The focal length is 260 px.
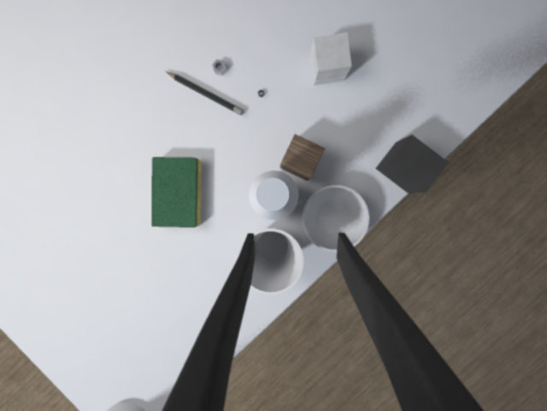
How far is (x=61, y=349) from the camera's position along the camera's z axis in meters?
0.429

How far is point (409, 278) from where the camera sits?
1.112m

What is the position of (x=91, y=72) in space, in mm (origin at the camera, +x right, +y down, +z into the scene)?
(-287, -210, 418)

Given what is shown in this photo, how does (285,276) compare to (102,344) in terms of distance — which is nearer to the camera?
(285,276)

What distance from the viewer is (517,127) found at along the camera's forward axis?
108.7 cm

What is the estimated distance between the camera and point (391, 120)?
0.408 meters

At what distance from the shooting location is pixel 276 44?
410 millimetres

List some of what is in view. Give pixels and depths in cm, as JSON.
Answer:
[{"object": "pencil", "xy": [206, 93], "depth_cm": 40.4}, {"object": "block", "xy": [412, 165], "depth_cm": 35.8}, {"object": "bottle", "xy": [273, 195], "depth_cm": 24.0}, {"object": "cup", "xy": [275, 261], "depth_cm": 41.0}, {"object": "sponge", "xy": [175, 192], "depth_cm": 39.4}, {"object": "cube", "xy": [302, 157], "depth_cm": 36.6}]

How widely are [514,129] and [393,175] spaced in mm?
1110

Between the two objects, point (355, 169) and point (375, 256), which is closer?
point (355, 169)

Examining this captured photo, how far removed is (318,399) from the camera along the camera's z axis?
1.133 metres

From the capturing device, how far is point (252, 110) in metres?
0.413

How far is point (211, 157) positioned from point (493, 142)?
122.4 centimetres

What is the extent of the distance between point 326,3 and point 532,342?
1.504m

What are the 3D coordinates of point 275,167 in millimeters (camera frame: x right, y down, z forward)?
(3, -59, 414)

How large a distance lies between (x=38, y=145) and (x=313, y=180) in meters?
0.440

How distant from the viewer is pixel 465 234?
110.2cm
